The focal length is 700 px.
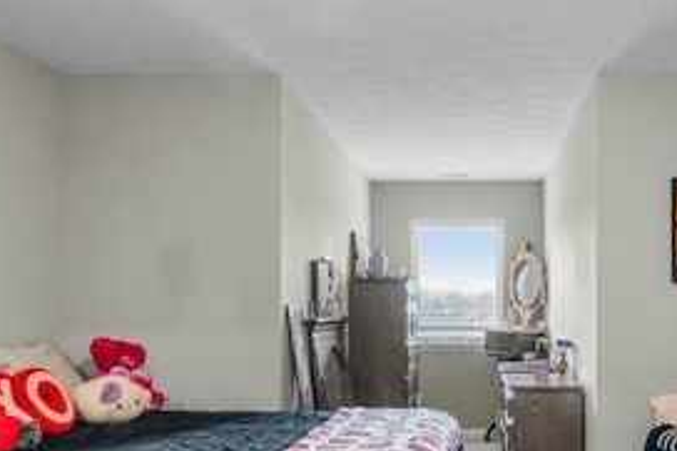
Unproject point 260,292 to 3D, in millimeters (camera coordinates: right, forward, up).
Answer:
(-402, 4152, -402)

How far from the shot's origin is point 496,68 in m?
3.80

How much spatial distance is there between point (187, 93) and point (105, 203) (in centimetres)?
77

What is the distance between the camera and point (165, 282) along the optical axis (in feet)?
13.9

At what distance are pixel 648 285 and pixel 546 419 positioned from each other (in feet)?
3.39

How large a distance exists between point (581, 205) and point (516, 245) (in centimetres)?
269

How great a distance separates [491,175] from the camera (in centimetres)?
668

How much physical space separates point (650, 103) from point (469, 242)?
3534 millimetres

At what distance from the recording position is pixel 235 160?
4.27 metres

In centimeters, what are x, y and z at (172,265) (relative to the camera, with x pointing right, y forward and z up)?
(-88, 425, -25)

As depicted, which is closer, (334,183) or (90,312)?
(90,312)

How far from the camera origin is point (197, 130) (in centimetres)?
433

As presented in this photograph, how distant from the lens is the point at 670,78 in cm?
370

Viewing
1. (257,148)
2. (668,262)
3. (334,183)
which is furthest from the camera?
(334,183)

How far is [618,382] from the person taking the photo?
140 inches

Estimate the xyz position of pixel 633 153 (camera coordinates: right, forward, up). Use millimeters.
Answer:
(1639, 3693, 403)

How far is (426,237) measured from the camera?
721cm

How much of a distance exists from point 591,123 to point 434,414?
1.90 metres

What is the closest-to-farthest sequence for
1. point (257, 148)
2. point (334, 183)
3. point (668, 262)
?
point (668, 262) < point (257, 148) < point (334, 183)

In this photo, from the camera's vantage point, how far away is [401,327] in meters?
5.62

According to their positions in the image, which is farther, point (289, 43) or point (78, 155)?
point (78, 155)

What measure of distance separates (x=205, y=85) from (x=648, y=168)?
254 cm
